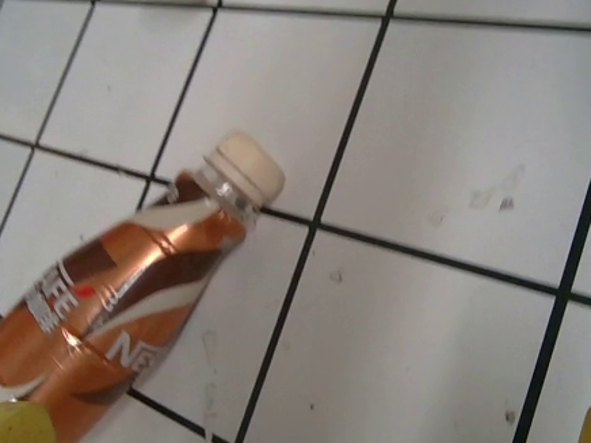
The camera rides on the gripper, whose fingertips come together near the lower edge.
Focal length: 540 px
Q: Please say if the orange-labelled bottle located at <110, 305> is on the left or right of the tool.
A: Left
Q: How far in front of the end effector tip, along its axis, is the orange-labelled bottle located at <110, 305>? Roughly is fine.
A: About 10 centimeters
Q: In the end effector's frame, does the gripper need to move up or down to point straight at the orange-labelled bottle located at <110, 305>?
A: Down
